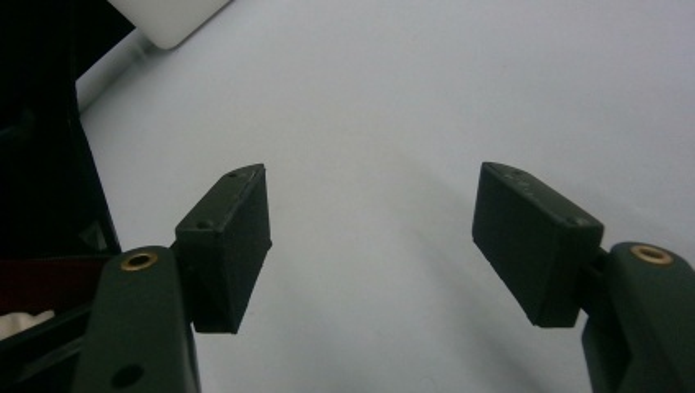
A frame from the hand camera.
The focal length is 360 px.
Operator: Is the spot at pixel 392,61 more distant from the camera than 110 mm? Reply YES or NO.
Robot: YES
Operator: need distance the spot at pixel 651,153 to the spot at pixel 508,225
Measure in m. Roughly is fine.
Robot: Around 0.10 m, point to point.
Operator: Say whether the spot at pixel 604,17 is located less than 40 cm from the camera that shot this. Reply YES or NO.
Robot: YES
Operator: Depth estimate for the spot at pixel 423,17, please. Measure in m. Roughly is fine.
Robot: The camera is 0.25 m from the spot at pixel 423,17.
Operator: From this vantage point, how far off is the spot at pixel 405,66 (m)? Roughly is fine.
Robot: 0.23 m or so.
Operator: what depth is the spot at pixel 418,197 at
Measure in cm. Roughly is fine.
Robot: Maybe 18 cm.
